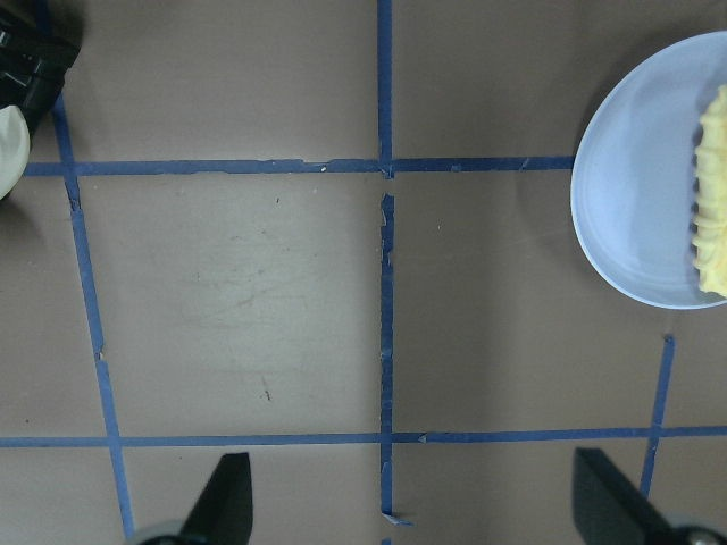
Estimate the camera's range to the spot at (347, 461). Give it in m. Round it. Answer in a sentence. From where the picture was taken, the spot at (347, 461) is about 0.48 m away.
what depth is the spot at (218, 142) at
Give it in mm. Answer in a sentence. The range from the camera to the spot at (218, 142) is 395 mm.
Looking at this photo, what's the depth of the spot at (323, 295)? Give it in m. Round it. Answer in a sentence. In camera coordinates, the spot at (323, 295) has a depth of 0.43 m.
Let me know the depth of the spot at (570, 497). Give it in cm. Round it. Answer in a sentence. Seen from the camera, the spot at (570, 497) lies at a depth of 49 cm.
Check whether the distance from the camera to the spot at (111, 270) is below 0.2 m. Nope
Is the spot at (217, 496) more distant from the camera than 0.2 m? Nope
